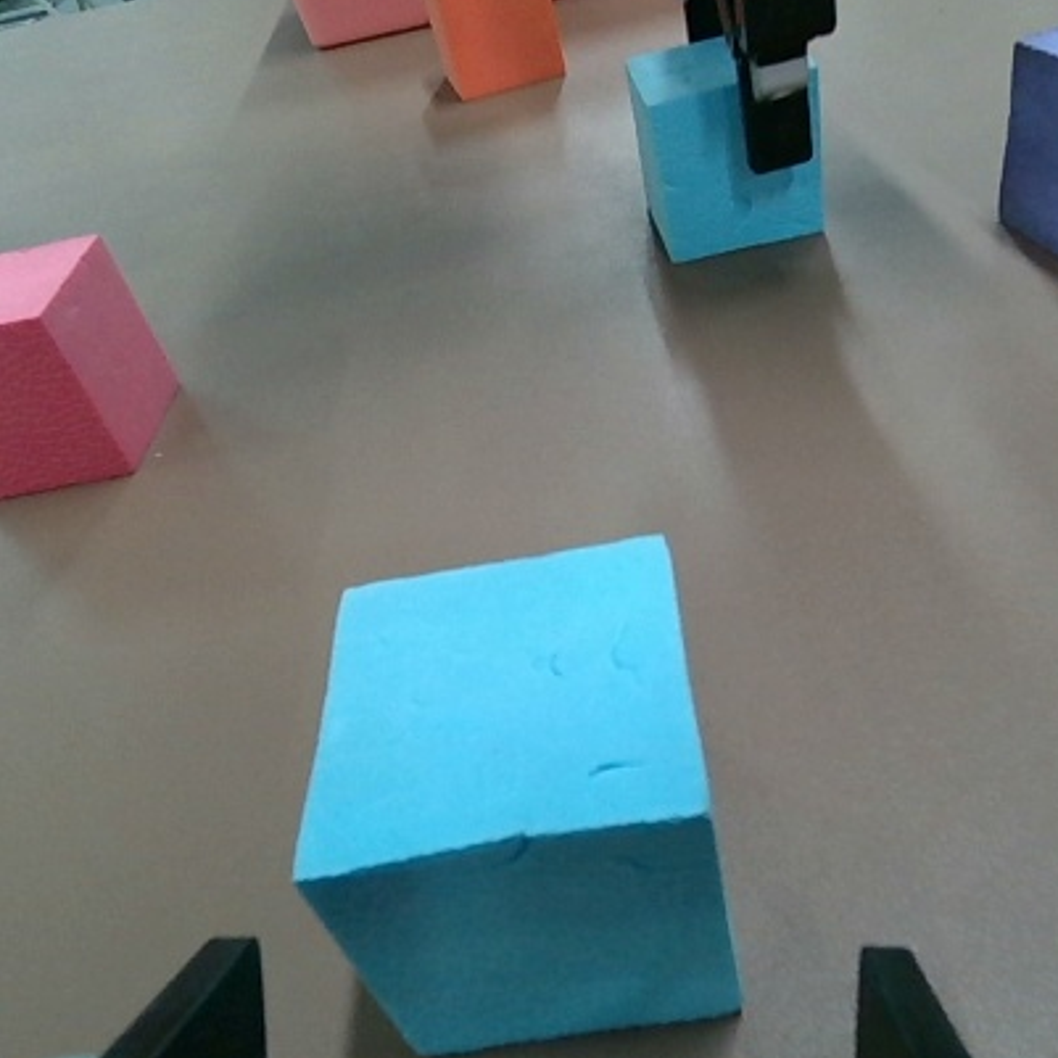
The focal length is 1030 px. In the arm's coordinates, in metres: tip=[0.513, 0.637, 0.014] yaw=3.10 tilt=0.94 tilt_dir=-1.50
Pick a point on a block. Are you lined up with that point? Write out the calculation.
Block: at (513, 792)
Going straight down, the gripper lands at: (570, 967)
Gap right in the image: about 0.000 m
Gap up in the image: about 0.009 m
Image right, in the arm's axes = (cos(yaw), sin(yaw)) = (cos(3.10), sin(3.10)) = (-0.999, 0.042)
Image up, in the arm's axes = (-sin(yaw), cos(yaw)) = (-0.042, -0.999)
Move = gap right * image right + gap up * image up = 0.000 * (-0.999, 0.042) + 0.009 * (-0.042, -0.999) = (0.000, -0.009) m
New position = tip + move = (0.513, 0.637) + (0.000, -0.009) = (0.513, 0.628) m
Length of the move = sqrt(0.000^2 + (-0.009)^2) = 0.009 m
Lined up (within 0.02 m)? 0.009 < 0.02, so yes
